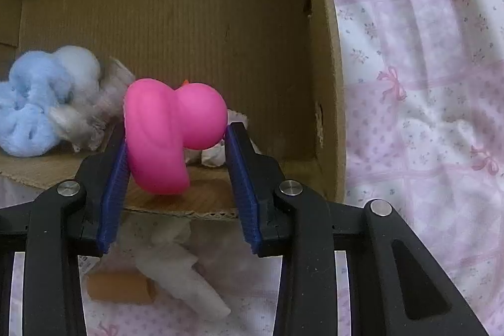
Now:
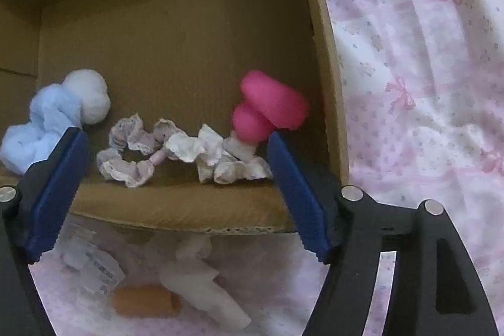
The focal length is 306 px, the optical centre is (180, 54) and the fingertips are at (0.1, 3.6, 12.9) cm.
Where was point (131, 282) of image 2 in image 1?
[106, 265]
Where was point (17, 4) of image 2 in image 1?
out of view
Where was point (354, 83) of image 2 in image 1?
[347, 69]
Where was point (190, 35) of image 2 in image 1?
[179, 10]
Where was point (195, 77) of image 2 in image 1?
[182, 54]
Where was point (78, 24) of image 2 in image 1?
out of view
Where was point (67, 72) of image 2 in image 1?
[54, 47]
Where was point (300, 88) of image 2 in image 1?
[289, 71]
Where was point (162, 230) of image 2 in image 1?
[140, 211]
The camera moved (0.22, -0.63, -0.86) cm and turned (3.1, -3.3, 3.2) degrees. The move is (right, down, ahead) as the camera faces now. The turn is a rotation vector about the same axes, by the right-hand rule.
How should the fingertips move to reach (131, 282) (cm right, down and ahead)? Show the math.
In image 1: (106, 265)
Lens distortion: too large to triangulate
Estimated depth ≈ 17.8 cm
Right of the camera ≈ -3.6 cm
Down from the camera ≈ 16.8 cm
From the fingertips = (right, down, depth) − fingertips = (-3.6, 16.8, 17.8) − (0.1, 3.6, 12.9) = (-3.7, 13.2, 4.9) cm
Between the fingers? no
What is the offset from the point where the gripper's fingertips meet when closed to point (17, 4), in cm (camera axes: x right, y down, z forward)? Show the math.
In image 1: out of view, so can't triangulate
Estimated depth ≈ 28.9 cm
Right of the camera ≈ -17.3 cm
Down from the camera ≈ -5.4 cm
From the fingertips = (right, down, depth) − fingertips = (-17.3, -5.4, 28.9) − (0.1, 3.6, 12.9) = (-17.4, -9.0, 16.0) cm
Between the fingers? no
